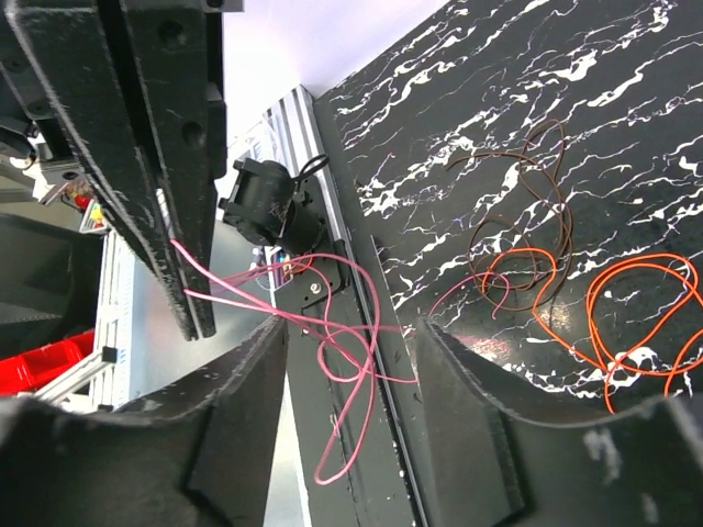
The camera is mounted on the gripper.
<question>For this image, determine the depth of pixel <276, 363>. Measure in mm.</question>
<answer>124mm.</answer>
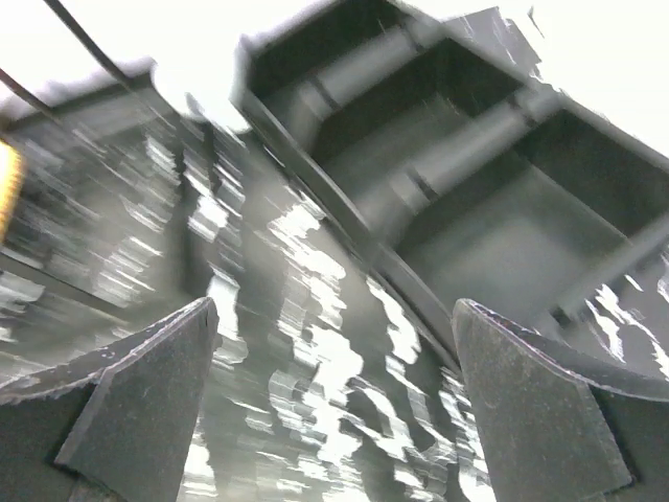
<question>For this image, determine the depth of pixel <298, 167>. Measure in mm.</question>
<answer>373mm.</answer>
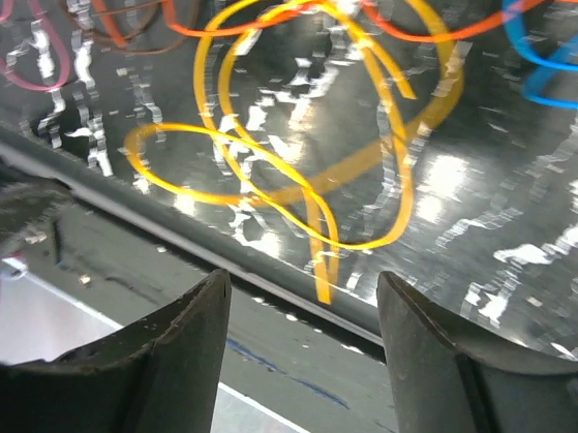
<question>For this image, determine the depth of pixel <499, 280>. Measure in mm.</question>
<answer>212mm.</answer>
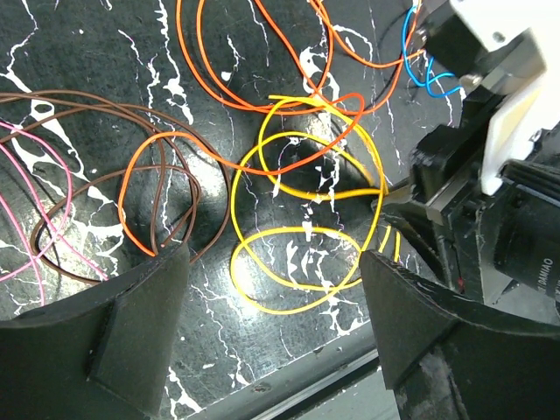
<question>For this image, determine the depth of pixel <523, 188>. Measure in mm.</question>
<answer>128mm.</answer>
